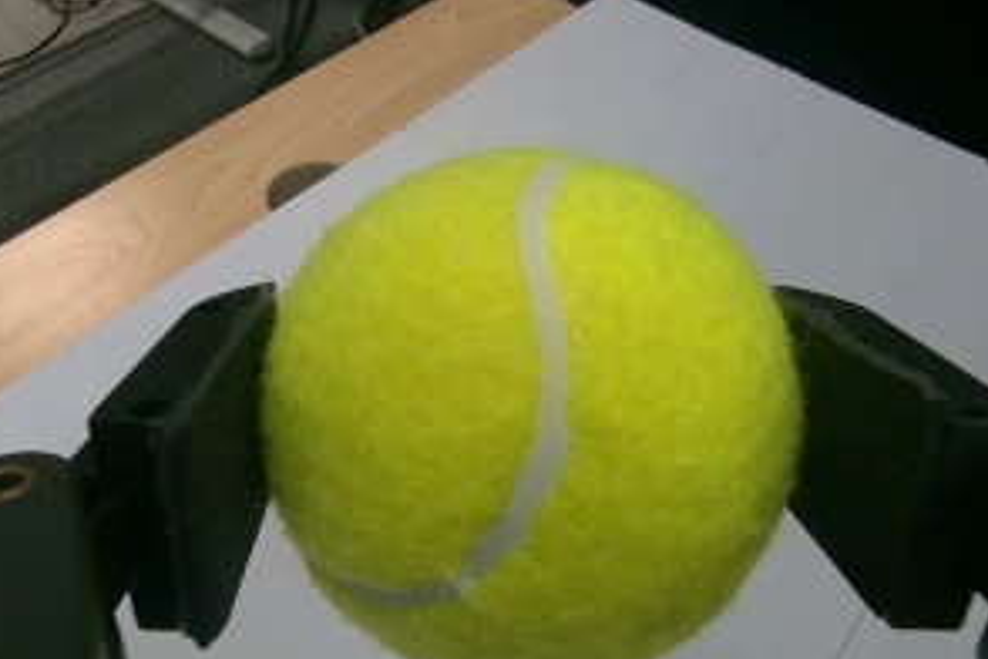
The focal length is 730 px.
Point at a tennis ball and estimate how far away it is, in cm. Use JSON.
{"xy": [529, 405], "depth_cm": 7.8}
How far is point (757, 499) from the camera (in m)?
0.087
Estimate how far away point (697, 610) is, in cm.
8.9
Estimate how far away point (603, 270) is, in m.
0.081
